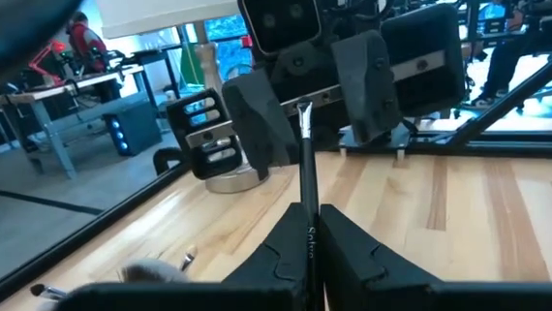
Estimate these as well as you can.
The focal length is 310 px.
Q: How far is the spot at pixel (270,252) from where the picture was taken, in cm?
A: 7.0
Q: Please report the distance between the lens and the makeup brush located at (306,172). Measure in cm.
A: 11.4
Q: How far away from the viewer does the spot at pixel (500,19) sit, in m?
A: 1.832
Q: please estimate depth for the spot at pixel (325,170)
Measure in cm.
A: 58.0
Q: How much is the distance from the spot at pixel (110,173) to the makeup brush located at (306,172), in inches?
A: 137.0
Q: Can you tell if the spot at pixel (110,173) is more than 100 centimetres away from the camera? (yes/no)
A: yes
